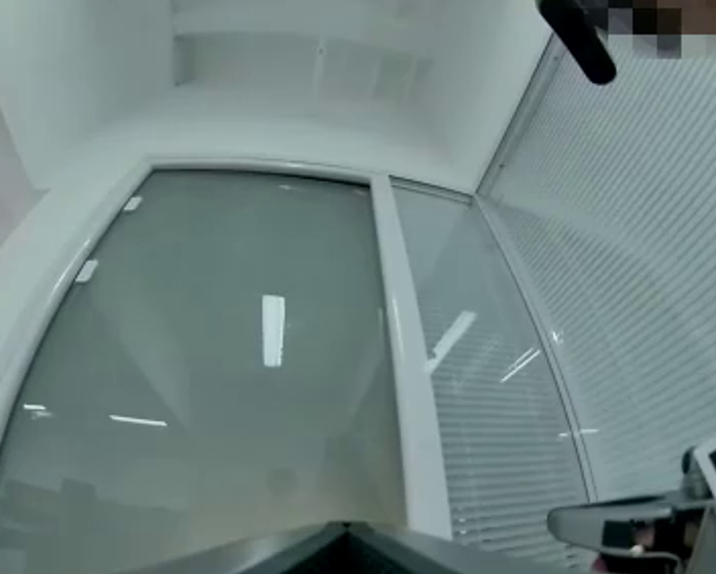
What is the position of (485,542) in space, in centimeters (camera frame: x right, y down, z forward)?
(24.0, 44.6, 40.4)

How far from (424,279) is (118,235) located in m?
0.929

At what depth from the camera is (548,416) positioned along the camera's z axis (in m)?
0.629

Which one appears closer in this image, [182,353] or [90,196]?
[182,353]

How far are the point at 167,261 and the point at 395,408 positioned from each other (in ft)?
2.337

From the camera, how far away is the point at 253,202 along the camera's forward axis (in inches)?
40.54

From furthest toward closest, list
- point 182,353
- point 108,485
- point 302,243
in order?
1. point 302,243
2. point 182,353
3. point 108,485

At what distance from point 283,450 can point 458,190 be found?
1.229 meters

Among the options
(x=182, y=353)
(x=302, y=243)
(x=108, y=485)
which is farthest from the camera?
(x=302, y=243)

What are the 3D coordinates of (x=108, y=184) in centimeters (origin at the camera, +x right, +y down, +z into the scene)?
(-93.7, -44.9, 101.1)

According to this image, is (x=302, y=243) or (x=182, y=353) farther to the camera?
(x=302, y=243)

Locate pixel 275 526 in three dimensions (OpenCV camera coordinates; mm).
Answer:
(-142, 393, 399)

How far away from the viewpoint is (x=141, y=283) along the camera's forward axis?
0.718 meters

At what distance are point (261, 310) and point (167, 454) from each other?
382 mm

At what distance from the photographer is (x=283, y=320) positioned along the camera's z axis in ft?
2.321

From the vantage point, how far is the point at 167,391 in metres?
0.534

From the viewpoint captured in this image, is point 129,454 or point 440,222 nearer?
point 129,454

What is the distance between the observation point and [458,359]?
2.266 ft

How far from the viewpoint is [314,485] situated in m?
0.462

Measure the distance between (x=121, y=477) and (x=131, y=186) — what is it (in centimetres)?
103.0

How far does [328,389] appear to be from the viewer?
0.604 m

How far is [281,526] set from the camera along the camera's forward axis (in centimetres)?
40.1

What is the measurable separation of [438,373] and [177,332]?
0.598 metres
